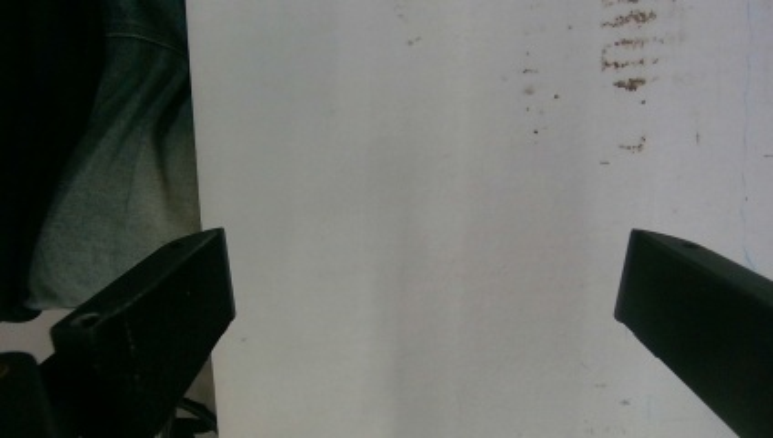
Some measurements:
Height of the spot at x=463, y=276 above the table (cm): 0.0
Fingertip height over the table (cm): 10.7
